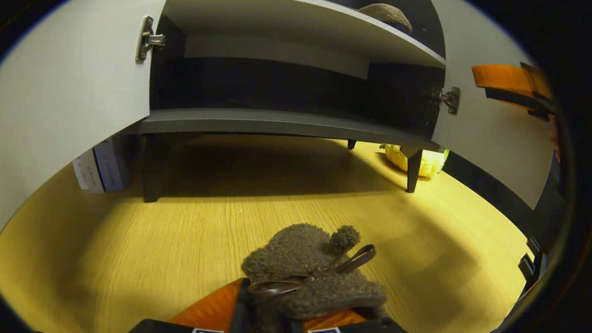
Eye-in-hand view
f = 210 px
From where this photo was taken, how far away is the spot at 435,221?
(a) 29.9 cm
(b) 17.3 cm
a
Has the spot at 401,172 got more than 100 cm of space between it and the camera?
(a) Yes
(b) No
b
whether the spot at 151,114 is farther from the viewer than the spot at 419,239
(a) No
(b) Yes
a
